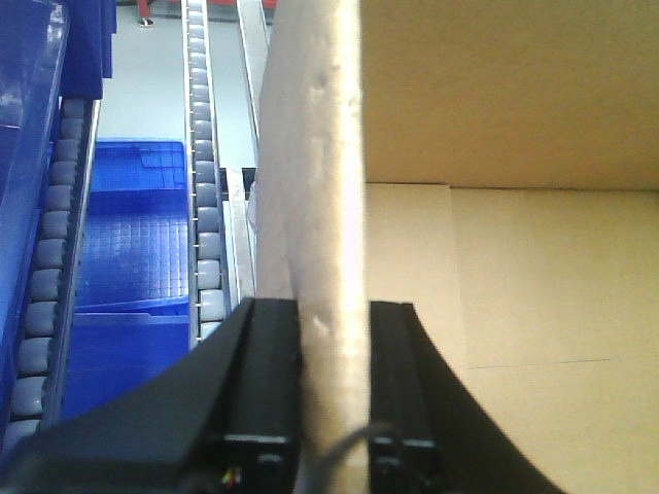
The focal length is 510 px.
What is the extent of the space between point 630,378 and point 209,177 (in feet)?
1.487

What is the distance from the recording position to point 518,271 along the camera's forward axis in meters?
0.362

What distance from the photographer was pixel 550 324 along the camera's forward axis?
0.357 metres

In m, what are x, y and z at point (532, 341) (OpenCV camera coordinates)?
(0.148, 0.080, 0.352)

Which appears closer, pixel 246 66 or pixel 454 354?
pixel 454 354

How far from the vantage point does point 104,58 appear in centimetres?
57.5

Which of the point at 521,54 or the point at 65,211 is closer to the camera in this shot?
the point at 521,54

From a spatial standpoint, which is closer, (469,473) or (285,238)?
(469,473)

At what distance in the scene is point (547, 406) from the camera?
341 millimetres

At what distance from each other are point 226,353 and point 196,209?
19.37 inches

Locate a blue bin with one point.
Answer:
(135, 226)

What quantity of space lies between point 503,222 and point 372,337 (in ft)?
0.985

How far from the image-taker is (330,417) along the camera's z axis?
88mm

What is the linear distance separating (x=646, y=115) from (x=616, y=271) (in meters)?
0.136

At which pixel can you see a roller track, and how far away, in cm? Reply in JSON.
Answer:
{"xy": [205, 205], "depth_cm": 57.2}

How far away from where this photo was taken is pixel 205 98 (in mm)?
689

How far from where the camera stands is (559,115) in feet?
0.907

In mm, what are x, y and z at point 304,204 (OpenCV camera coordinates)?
(-3, -4, 112)

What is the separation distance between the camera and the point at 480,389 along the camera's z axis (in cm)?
33.2
